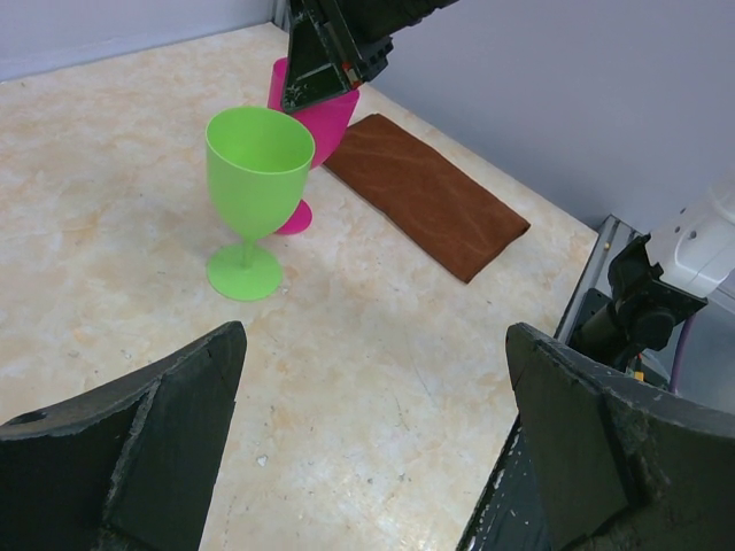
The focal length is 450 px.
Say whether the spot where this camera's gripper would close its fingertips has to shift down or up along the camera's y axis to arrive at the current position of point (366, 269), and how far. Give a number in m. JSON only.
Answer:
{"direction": "up", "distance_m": 0.027}

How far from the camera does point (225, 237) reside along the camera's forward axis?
484 millimetres

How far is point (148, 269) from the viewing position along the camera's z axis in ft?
1.415

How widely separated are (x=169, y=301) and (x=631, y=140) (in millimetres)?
672

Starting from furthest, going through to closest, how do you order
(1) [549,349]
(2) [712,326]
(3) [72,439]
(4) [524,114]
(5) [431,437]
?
(4) [524,114], (2) [712,326], (5) [431,437], (1) [549,349], (3) [72,439]

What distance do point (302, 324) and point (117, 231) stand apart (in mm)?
209

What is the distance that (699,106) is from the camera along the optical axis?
60.5cm

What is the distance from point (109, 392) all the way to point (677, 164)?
781 mm

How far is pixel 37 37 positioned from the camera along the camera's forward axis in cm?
56.9

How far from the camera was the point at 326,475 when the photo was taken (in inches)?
14.23

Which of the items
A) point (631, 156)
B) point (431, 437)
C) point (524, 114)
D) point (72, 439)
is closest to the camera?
point (72, 439)

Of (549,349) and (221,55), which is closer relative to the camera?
(549,349)

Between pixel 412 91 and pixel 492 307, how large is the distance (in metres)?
0.470

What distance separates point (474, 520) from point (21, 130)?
613 mm

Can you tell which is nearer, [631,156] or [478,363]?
[478,363]

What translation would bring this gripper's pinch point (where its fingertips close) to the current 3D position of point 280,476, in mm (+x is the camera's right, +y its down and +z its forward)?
(-74, 138, 201)

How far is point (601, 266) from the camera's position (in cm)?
64.8

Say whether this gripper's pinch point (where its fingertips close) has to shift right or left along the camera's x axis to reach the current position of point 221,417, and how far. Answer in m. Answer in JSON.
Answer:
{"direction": "left", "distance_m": 0.044}

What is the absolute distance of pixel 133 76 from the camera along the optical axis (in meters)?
0.613

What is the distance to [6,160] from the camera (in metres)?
0.462

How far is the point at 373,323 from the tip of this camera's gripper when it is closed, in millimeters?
322

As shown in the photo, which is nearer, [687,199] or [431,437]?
[431,437]

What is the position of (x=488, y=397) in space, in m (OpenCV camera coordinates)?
(0.117, 0.123, 0.453)

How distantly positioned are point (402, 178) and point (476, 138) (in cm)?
25.2

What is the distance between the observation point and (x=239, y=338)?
5.74 inches

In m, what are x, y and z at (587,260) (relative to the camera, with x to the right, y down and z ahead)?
(0.313, -0.024, 0.653)

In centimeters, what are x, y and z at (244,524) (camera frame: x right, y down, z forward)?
(-9.4, 18.0, 32.3)
